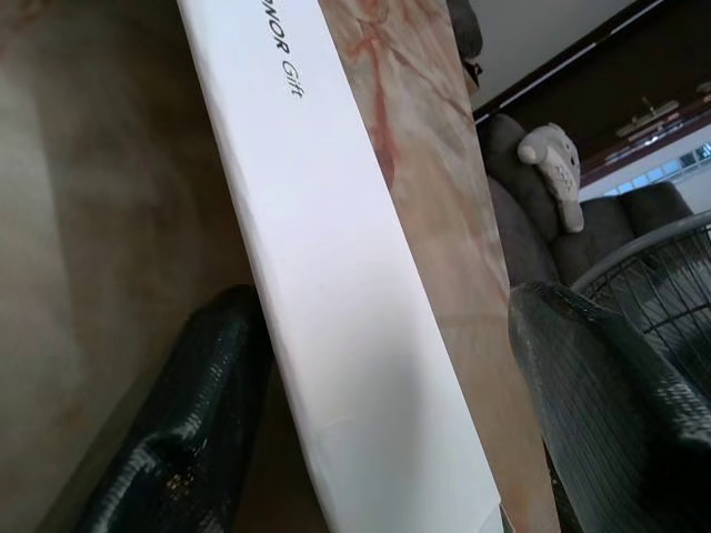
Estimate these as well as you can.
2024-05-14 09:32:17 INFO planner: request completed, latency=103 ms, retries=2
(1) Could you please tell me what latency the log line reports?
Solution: The log line reports a latency of 103 ms.
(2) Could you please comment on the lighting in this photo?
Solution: The lighting is rather dim and uneven, with the left side in shadow and brighter light toward the right.
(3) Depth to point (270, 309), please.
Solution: Seen from the camera, point (270, 309) lies at a depth of 0.079 m.
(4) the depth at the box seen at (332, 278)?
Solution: The box seen at (332, 278) is at a depth of 0.098 m.
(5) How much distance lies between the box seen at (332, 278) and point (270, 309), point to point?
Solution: Point (270, 309) lies at a distance from the box seen at (332, 278) of about 0.022 m.
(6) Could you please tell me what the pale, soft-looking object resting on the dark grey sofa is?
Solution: A stuffed toy animal
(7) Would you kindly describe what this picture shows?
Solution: A long white box with "Gift" printed on it lies on a marbled brown surface between two dark gripper fingers, with a grey sofa, a plush toy and a wire-framed object in the background.
